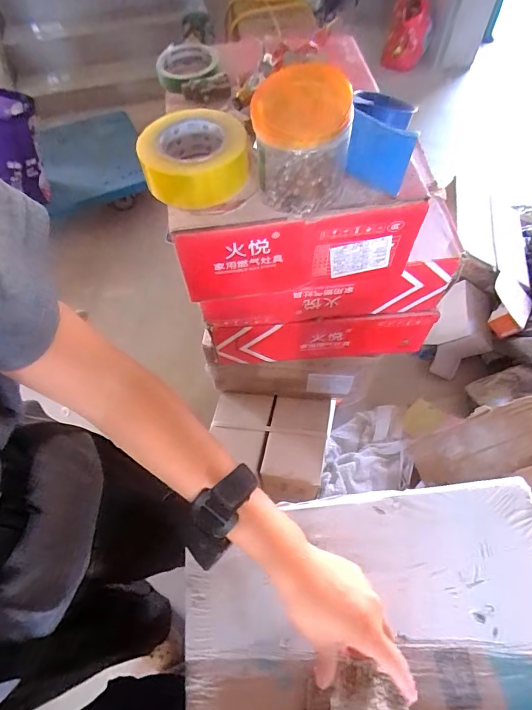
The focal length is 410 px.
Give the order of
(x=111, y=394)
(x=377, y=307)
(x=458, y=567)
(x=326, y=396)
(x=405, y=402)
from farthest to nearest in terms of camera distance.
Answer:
1. (x=405, y=402)
2. (x=326, y=396)
3. (x=377, y=307)
4. (x=458, y=567)
5. (x=111, y=394)

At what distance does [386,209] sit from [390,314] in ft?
0.891

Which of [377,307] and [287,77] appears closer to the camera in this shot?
[287,77]

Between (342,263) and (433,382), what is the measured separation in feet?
3.404

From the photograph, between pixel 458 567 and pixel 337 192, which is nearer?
pixel 458 567

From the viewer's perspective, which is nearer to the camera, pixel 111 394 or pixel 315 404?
pixel 111 394

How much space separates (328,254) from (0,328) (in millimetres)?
395

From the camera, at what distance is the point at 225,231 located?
0.467 metres

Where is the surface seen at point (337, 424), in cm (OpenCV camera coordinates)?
(24.1, 23.4, 138.3)

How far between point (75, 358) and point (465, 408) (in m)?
1.396

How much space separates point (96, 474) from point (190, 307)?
202.3 cm

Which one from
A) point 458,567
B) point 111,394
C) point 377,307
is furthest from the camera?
point 377,307

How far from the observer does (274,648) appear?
0.381 metres

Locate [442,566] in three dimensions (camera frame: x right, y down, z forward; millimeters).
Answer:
(173, 207, 402)

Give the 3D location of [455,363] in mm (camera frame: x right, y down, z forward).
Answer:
(673, 29, 1451)

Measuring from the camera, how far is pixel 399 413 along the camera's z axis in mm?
1343

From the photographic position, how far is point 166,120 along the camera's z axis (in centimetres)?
48.0

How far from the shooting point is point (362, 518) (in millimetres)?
424

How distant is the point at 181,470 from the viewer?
1.047 ft

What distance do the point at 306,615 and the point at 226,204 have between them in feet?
1.379

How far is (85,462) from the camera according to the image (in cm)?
42.7

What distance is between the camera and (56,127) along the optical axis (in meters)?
2.123

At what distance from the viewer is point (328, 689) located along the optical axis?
341 millimetres
